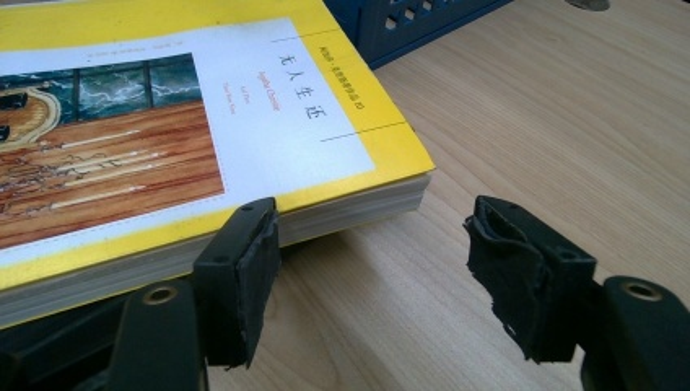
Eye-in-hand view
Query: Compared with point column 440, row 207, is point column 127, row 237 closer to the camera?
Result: Yes.
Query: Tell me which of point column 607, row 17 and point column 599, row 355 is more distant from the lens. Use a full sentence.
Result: Checking point column 607, row 17 against point column 599, row 355, the farther from the camera turns out to be point column 607, row 17.
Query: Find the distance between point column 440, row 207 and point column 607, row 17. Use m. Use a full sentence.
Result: A straight line from point column 440, row 207 to point column 607, row 17 would be 0.28 m long.
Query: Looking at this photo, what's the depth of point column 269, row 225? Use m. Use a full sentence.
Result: In this image, the depth of point column 269, row 225 is roughly 0.08 m.
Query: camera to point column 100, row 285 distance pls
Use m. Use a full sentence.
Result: As far as I can tell, point column 100, row 285 is 0.09 m from the camera.
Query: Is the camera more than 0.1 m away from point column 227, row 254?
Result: No.
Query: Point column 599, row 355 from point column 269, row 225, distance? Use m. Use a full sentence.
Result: The real-world distance between point column 599, row 355 and point column 269, row 225 is approximately 0.07 m.
